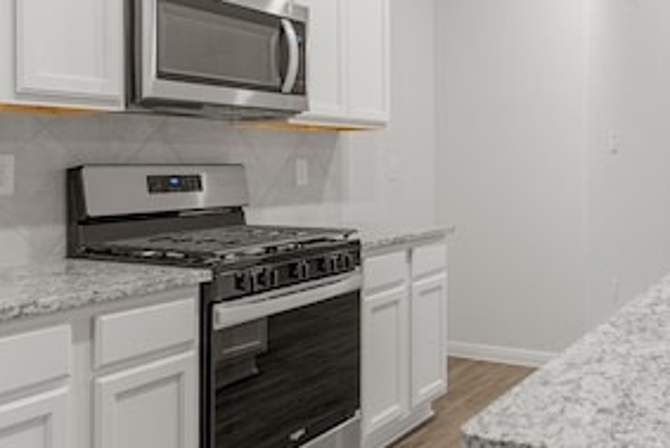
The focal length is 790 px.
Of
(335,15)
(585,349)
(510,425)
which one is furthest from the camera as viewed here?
(335,15)

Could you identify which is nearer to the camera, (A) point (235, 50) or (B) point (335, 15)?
(A) point (235, 50)

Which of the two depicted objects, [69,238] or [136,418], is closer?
[136,418]

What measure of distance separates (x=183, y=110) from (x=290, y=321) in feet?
2.41

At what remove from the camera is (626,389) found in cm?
100

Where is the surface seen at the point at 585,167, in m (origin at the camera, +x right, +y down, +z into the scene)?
(1.36, -0.31, 4.13)

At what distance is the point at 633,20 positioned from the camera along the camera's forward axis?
4.95 metres

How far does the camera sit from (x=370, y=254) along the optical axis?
300 cm

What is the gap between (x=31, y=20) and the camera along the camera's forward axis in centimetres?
213

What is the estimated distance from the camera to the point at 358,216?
399 centimetres

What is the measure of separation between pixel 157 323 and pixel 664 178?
474cm

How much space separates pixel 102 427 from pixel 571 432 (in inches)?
56.2

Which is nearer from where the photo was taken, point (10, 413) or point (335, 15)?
point (10, 413)

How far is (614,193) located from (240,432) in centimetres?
306

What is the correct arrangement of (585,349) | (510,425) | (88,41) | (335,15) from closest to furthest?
(510,425) → (585,349) → (88,41) → (335,15)

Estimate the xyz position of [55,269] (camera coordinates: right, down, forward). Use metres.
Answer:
(-0.74, 0.12, 2.35)

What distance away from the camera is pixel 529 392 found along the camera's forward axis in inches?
39.6

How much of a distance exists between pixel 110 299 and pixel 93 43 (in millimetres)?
729

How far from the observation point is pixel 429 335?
3.40m

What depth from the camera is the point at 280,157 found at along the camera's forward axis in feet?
11.4

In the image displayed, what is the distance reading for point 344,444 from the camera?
2818mm

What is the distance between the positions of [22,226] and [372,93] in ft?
4.99

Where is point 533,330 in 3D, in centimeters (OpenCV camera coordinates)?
(113, 60, 438)
